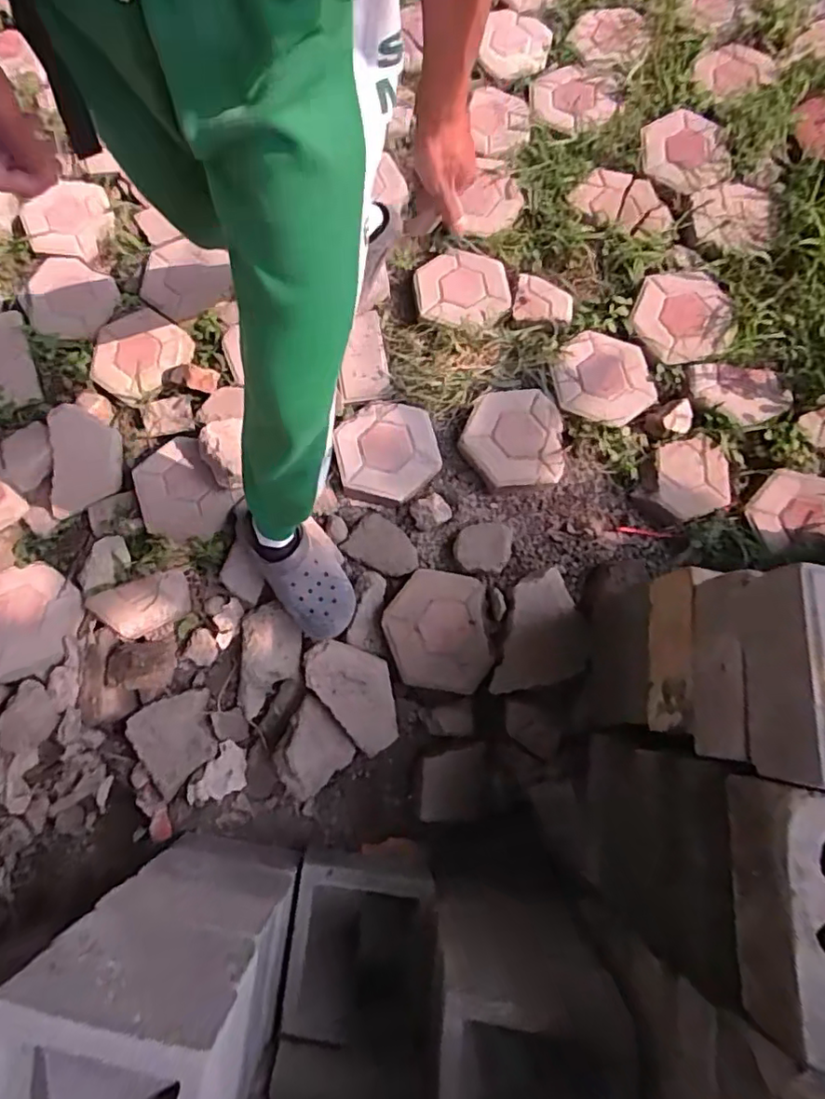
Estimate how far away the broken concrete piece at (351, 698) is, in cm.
99.5
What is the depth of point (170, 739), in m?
1.013
